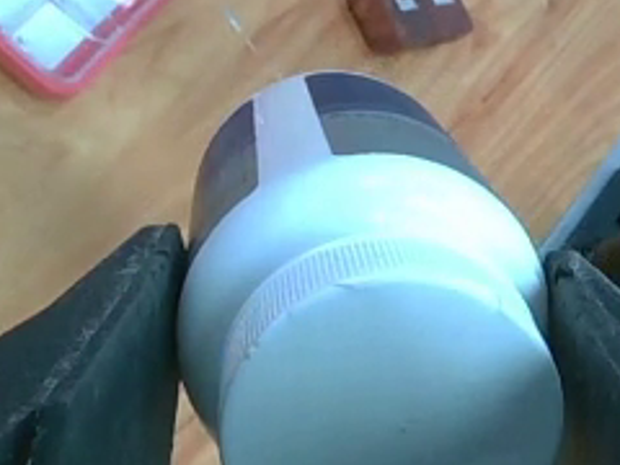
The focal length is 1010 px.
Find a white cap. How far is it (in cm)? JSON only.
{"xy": [391, 381], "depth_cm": 10.9}
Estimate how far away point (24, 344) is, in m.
0.10
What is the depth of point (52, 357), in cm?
9.8
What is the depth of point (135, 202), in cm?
37.6
